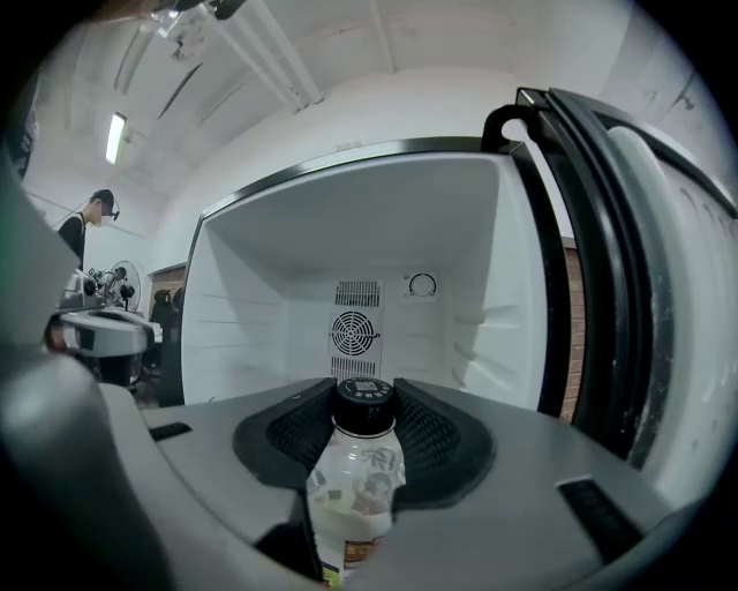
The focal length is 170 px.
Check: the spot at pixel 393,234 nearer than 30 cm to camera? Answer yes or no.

yes

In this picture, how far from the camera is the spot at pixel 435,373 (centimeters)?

27.0 cm

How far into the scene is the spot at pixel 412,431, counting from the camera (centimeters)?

7.7 cm

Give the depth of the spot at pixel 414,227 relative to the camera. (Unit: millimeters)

189 mm

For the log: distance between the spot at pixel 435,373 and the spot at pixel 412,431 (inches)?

8.8 in

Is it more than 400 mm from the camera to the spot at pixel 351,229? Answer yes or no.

no

